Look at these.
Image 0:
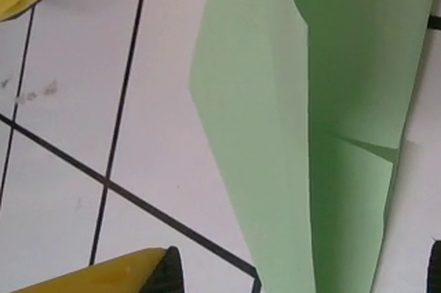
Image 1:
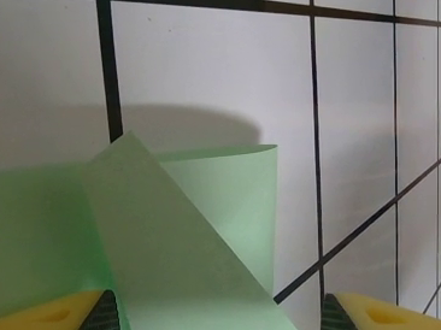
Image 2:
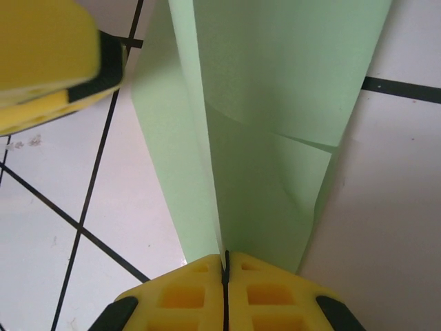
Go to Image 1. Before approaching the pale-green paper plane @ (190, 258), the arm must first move 6 millimetres to the left and 11 millimetres up.
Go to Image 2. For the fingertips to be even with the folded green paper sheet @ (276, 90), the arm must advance 24 millimetres.
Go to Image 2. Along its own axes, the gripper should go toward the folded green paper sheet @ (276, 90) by 16 millimetres to the right and 55 millimetres up.
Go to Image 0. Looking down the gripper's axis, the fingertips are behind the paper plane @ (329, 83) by 95 millimetres.
